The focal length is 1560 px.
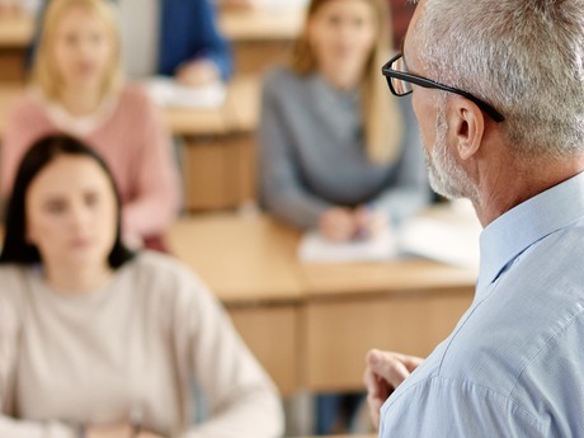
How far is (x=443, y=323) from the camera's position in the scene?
3.73 meters

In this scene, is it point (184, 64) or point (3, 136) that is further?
point (184, 64)

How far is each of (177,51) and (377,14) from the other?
5.20 feet

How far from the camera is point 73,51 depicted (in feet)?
13.8

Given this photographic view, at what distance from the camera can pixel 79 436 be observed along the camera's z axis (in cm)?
289

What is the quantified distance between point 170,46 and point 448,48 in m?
4.36

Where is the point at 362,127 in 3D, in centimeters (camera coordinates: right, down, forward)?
(19, -25, 425)

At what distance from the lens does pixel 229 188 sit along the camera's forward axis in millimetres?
5256

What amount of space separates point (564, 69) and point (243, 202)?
4.00 m

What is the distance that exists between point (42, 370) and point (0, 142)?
6.14ft

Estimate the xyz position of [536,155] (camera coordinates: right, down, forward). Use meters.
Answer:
(0.22, -0.06, 1.43)

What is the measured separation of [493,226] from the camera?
147cm

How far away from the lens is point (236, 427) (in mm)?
2750

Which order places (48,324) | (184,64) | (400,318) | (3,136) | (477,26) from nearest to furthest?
1. (477,26)
2. (48,324)
3. (400,318)
4. (3,136)
5. (184,64)

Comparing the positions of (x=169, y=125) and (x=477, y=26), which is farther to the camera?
(x=169, y=125)

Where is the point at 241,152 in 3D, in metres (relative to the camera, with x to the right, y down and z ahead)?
(-0.17, -0.22, 5.21)

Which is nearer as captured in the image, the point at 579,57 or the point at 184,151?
the point at 579,57

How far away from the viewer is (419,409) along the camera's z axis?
1.37 meters

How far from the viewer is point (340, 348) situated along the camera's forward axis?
3.74m

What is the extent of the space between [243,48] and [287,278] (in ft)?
9.41

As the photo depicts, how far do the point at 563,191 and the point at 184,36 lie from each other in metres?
4.36

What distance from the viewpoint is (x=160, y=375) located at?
9.92 ft

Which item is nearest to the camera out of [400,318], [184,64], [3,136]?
[400,318]
